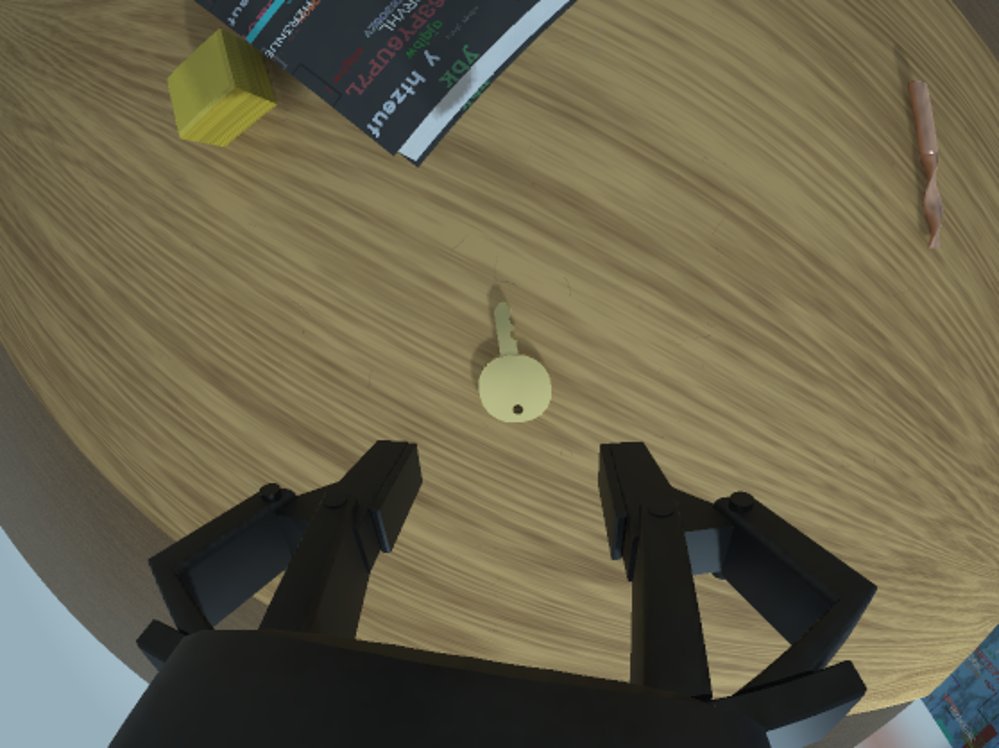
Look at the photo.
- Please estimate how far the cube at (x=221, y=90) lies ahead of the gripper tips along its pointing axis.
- 3.0 centimeters
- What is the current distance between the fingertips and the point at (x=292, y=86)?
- 16.0 centimeters
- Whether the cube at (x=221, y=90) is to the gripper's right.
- Nope
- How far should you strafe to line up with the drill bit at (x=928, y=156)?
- 18.3 centimeters right
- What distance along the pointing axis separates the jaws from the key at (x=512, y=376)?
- 5.8 centimeters
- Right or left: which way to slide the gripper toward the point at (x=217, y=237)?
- Left
